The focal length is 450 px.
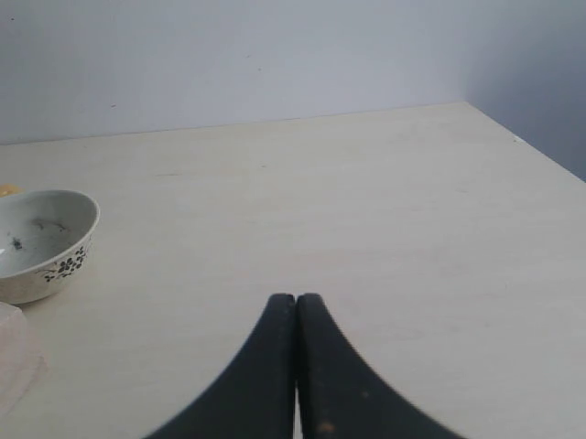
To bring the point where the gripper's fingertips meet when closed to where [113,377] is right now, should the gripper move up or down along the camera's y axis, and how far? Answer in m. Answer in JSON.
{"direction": "down", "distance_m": 0.085}

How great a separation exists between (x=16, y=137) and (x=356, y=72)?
1.655ft

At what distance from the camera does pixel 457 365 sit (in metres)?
0.31

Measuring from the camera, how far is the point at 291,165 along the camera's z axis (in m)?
0.57

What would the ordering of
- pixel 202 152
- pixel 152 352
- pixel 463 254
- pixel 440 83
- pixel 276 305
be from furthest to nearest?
pixel 440 83 → pixel 202 152 → pixel 463 254 → pixel 152 352 → pixel 276 305

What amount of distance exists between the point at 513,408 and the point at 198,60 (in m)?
0.55

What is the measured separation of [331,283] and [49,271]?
0.728ft

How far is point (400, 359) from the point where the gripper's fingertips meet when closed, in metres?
0.22

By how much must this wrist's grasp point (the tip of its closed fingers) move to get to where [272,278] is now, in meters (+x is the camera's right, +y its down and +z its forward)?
(-0.018, 0.033, 0.270)

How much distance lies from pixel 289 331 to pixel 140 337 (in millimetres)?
278

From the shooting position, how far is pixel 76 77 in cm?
62.6

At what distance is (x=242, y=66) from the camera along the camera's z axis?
0.65 metres

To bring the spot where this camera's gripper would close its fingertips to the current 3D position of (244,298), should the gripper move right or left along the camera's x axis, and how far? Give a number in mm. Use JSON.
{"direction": "left", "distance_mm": 40}

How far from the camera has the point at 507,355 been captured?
0.32m

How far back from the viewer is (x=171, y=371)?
1.018 feet

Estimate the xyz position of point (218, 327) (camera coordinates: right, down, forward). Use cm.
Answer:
(-5.6, 9.6, 34.4)

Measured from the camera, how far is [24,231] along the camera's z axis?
1.376 feet

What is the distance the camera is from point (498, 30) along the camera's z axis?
0.67 metres

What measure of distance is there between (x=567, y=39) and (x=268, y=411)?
2.617ft

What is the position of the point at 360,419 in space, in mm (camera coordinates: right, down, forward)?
(10, 31, 65)

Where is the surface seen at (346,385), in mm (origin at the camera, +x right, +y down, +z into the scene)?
(9, 31, 75)

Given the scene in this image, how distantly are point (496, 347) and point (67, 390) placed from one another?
294mm

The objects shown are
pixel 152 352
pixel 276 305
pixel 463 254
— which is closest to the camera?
pixel 276 305

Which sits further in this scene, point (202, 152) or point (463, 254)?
point (202, 152)

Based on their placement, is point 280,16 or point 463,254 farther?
point 280,16

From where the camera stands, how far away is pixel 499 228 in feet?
1.44

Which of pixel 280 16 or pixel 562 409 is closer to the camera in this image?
pixel 562 409
